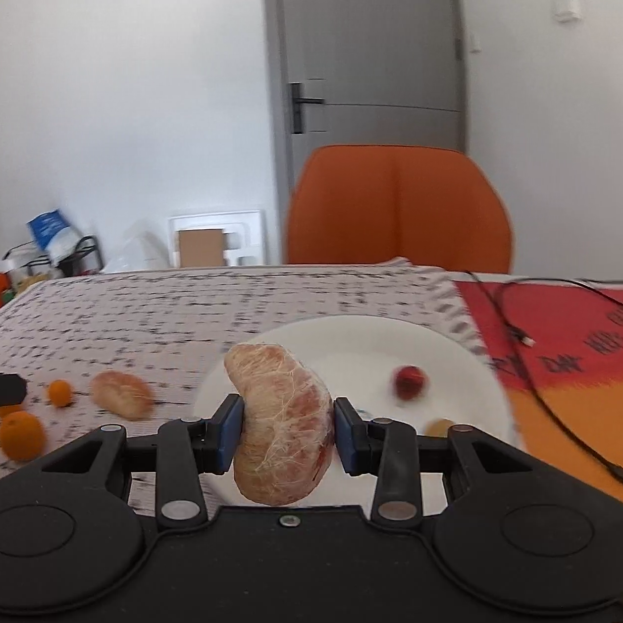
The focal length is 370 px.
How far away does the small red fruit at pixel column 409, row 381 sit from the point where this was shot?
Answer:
0.253 meters
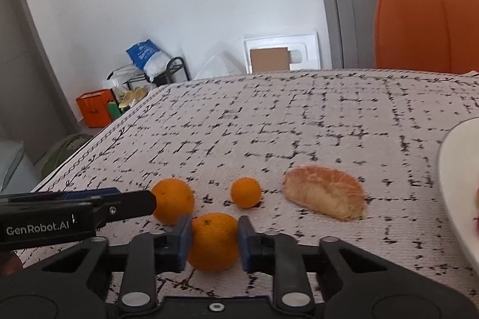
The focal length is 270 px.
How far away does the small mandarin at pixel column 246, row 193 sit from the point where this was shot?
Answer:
0.211 meters
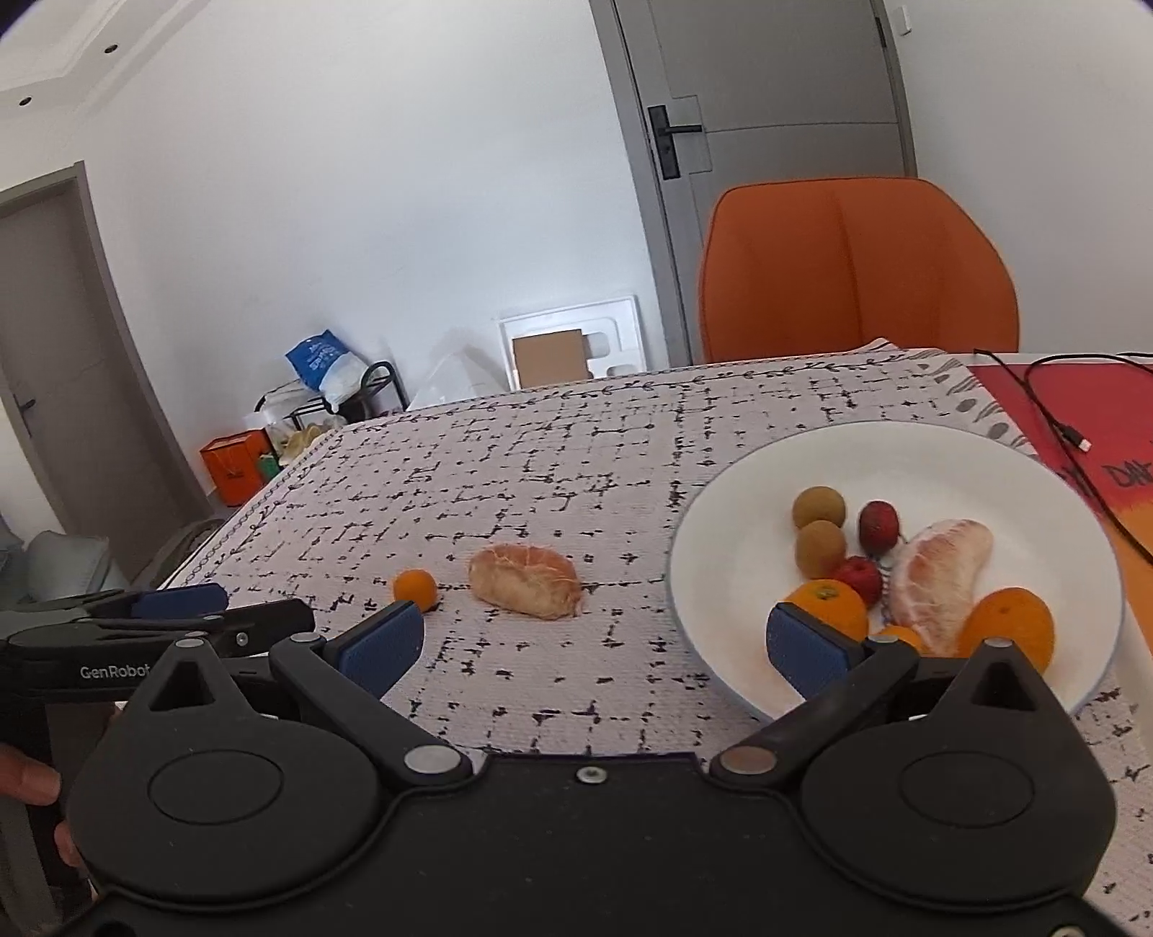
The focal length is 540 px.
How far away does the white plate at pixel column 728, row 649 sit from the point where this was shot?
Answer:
0.189 meters
